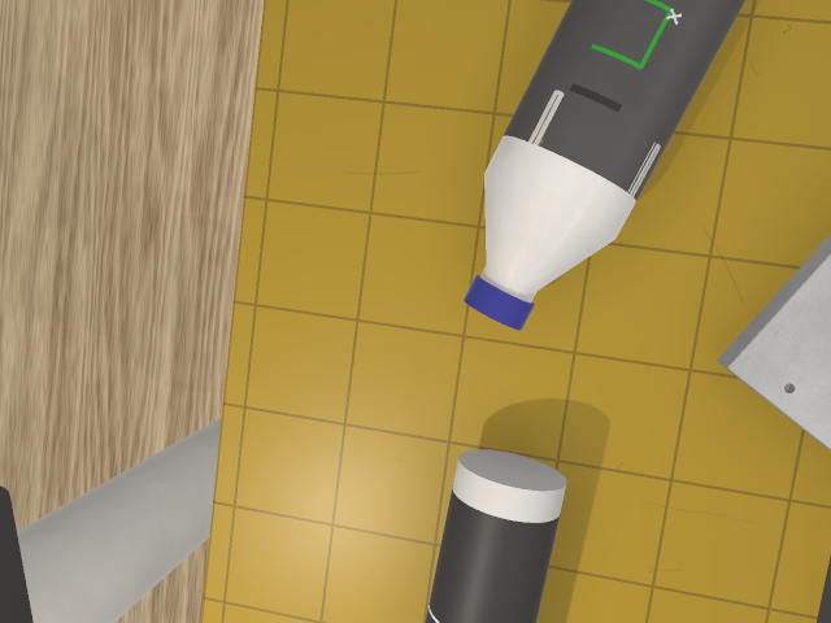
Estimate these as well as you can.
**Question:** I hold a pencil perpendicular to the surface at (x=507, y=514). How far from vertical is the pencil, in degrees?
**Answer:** ~2°.

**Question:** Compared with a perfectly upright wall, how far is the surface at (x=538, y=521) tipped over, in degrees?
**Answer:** ~53°.

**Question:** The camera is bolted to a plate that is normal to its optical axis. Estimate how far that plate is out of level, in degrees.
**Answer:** ~11°.

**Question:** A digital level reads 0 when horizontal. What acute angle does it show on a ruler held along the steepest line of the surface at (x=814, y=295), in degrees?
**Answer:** ~0°.

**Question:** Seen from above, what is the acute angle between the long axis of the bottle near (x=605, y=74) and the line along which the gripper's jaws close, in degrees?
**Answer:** ~64°.

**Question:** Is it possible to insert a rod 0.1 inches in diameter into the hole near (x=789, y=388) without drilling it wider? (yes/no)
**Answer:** Yes.

